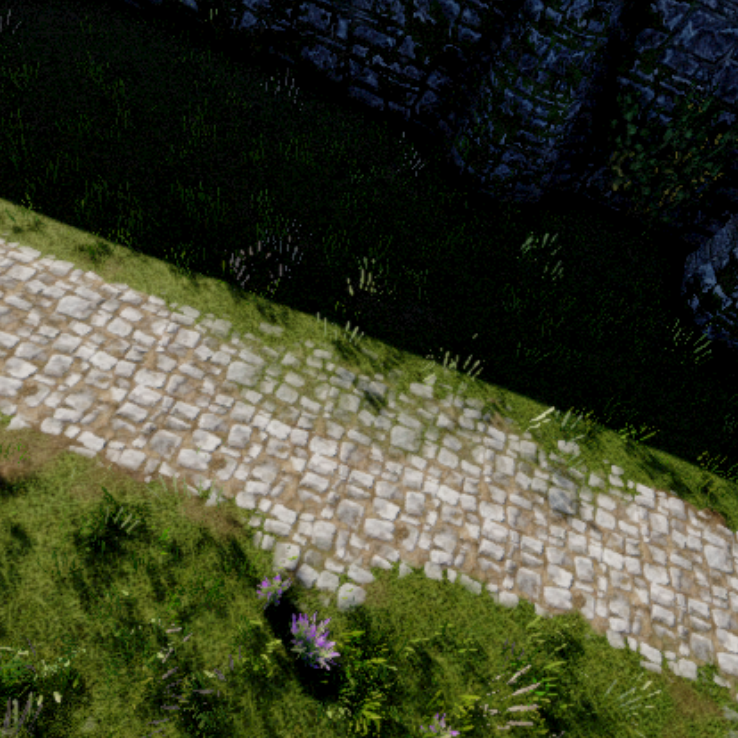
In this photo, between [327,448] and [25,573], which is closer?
[25,573]

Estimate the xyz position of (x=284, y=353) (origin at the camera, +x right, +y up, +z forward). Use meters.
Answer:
(-1.40, 0.21, 9.59)

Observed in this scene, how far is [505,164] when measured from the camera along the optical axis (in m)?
13.8

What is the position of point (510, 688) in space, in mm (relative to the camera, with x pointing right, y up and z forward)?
(1813, -4107, 6991)

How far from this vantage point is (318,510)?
793cm

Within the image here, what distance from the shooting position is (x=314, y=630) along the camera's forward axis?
6502 mm

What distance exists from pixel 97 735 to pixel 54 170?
9.69 meters

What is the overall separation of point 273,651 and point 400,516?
252 cm

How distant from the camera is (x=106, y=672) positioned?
20.0 feet

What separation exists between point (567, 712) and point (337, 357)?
6.22 metres

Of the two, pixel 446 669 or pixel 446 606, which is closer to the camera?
pixel 446 669

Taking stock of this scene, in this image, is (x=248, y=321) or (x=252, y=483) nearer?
(x=252, y=483)

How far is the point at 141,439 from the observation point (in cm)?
802

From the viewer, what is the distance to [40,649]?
19.9 feet

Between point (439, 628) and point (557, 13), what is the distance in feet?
39.9

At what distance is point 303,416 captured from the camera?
8906mm

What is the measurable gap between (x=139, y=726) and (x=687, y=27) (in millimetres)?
16023

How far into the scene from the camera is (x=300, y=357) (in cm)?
963

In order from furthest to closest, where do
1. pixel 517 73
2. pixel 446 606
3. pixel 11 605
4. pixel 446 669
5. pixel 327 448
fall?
pixel 517 73, pixel 327 448, pixel 446 606, pixel 446 669, pixel 11 605

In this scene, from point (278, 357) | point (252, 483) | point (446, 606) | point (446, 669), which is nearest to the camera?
point (446, 669)

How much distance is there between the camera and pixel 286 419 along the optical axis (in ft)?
28.8

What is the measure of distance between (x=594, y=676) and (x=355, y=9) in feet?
49.1

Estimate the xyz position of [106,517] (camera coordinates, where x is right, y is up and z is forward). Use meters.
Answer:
(-3.07, -1.77, 6.71)
